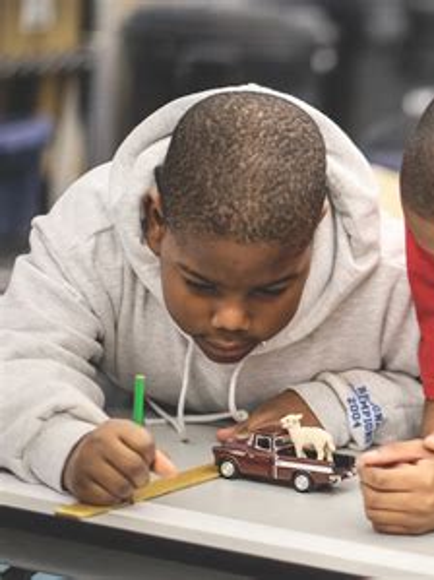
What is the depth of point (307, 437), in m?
2.29
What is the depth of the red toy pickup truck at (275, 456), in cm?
228.8
